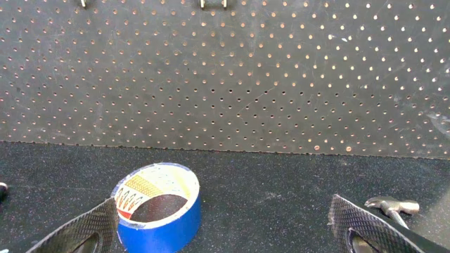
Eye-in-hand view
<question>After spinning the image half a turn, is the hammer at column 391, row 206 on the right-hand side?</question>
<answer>no</answer>
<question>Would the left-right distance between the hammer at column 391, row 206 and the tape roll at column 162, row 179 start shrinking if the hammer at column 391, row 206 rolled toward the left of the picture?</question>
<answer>yes</answer>
